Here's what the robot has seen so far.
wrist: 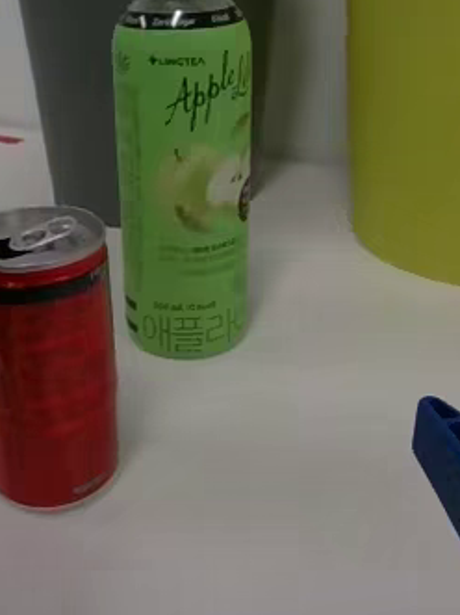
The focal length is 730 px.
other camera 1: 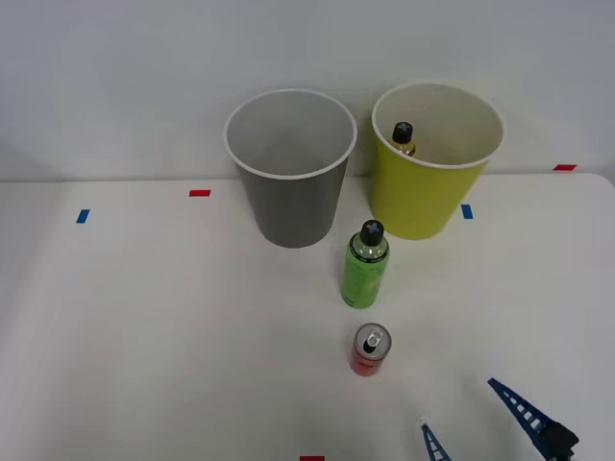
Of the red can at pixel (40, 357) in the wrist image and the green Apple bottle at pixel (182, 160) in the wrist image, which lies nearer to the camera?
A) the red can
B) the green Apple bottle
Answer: A) the red can
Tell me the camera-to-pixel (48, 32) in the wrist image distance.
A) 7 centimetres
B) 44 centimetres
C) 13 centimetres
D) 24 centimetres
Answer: B) 44 centimetres
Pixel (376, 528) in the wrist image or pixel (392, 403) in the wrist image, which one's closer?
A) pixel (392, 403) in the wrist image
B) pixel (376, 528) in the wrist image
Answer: B) pixel (376, 528) in the wrist image
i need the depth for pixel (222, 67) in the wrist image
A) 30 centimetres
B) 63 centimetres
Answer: A) 30 centimetres
